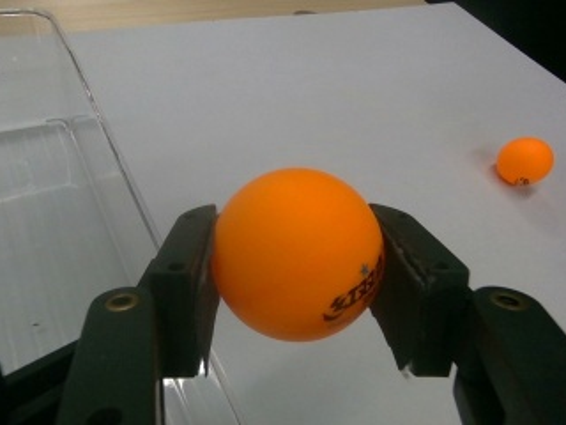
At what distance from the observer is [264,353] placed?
19.8 centimetres

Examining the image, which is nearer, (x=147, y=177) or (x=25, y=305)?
(x=25, y=305)

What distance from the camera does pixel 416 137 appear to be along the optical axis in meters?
0.351

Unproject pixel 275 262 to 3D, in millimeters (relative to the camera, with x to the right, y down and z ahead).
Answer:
(-2, 9, 67)

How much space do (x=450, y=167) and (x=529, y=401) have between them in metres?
0.314

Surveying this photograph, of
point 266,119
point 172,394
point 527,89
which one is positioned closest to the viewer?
point 172,394

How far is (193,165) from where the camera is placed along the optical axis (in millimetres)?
258

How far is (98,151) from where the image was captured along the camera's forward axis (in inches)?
9.51

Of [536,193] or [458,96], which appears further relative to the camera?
[458,96]

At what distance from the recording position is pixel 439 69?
1.438ft

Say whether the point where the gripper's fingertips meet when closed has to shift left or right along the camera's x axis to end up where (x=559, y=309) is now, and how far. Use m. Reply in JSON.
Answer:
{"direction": "right", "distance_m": 0.188}

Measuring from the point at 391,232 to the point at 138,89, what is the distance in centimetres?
26.8

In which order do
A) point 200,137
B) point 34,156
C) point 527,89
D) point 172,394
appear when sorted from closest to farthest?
1. point 172,394
2. point 34,156
3. point 200,137
4. point 527,89

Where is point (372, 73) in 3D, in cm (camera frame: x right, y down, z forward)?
(9.0, -14.1, 39.5)

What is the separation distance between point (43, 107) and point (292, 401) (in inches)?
9.61

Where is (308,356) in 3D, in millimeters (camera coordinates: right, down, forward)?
(13, 76, 204)

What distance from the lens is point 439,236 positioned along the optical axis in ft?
0.934

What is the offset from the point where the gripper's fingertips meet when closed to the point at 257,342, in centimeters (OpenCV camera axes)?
(-1.5, 6.2, 8.7)

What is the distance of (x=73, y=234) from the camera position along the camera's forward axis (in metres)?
0.204

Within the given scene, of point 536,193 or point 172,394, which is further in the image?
point 536,193

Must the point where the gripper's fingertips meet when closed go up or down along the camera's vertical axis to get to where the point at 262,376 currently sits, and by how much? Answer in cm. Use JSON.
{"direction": "down", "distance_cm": 7.5}

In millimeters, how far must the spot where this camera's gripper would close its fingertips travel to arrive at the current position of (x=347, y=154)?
209

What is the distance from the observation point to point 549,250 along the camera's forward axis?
309 mm

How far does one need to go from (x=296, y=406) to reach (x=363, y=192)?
0.159 meters

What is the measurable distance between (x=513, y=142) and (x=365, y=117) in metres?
0.122

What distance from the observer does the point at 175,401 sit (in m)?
0.172

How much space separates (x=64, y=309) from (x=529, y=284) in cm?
29.9
